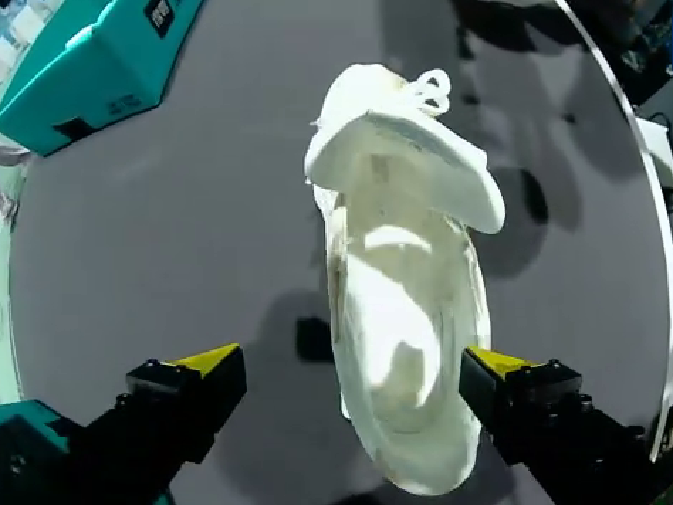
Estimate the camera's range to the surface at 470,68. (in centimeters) About 25.5 centimeters.
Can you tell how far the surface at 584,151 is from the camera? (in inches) That's 9.0 inches.
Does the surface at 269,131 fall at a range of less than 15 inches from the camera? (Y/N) Y.
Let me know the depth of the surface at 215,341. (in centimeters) It's roughly 23.3 centimeters from the lens.
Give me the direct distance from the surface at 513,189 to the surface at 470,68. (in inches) They're about 5.7 inches apart.
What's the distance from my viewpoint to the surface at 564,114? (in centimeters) Its depth is about 23.8 centimeters.
